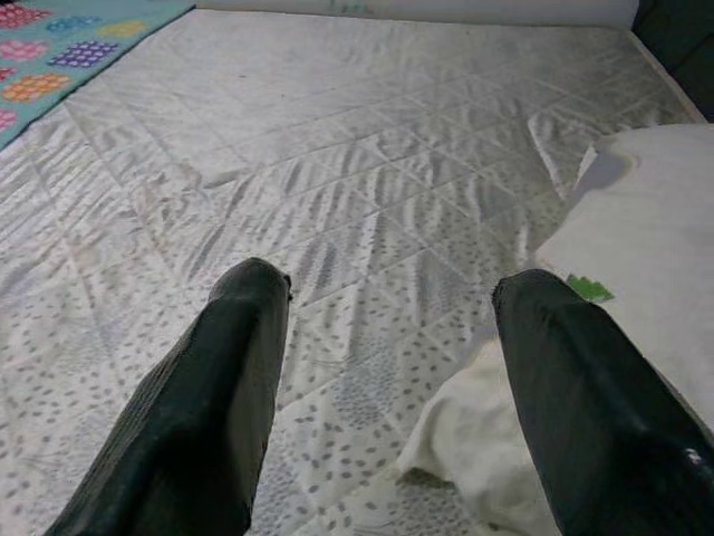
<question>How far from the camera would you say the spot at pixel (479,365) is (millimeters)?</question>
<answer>375 millimeters</answer>
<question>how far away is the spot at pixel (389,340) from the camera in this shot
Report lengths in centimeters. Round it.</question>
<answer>50 centimeters</answer>
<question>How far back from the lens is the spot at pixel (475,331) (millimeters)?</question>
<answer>506 millimeters</answer>
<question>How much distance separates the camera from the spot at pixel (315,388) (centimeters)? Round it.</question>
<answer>45 centimeters</answer>
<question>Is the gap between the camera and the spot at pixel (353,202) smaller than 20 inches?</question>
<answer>no</answer>
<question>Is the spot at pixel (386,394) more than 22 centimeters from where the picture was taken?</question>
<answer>yes</answer>
